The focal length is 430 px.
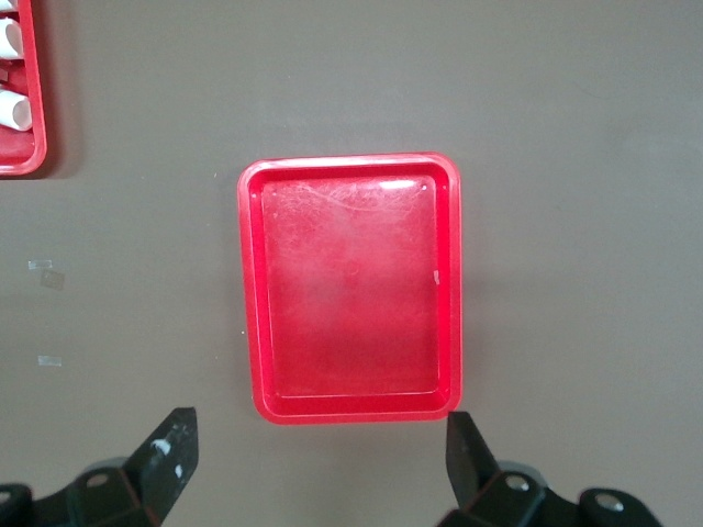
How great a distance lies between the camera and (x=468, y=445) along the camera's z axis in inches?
4.85

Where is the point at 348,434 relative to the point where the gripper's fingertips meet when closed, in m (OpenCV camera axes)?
(0.003, 0.169, 0.411)

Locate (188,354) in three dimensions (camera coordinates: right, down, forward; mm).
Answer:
(-221, 118, 564)

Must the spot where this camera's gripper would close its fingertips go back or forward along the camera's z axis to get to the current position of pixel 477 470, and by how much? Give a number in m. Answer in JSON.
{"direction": "back", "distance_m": 0.049}

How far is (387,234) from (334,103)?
0.566 ft

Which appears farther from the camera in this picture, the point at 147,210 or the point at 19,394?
the point at 19,394

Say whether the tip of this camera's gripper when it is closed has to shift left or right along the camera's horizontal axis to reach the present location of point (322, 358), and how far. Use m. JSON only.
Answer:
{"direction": "left", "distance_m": 0.031}

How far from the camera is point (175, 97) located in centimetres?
52.0

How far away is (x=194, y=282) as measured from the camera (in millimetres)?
551

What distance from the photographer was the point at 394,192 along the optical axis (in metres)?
0.53

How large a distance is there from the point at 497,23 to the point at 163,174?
1.466 feet

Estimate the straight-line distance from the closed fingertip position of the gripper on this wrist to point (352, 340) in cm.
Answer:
39.5

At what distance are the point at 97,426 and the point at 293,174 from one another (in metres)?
0.44

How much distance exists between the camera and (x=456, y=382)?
1.773 feet

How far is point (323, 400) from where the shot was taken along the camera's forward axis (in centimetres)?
56.3

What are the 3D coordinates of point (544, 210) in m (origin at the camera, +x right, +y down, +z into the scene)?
(0.238, -0.069, 0.530)

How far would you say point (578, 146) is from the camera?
518mm

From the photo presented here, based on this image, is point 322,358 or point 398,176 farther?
point 322,358

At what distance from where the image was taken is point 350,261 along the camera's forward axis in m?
0.54

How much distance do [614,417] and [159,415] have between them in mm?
615

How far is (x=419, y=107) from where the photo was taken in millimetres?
516

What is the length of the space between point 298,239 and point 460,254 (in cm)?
20.3

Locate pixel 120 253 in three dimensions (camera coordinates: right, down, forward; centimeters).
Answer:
(-30.3, -1.6, 54.8)

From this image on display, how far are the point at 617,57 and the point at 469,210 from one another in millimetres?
250

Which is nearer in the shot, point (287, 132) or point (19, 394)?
point (287, 132)
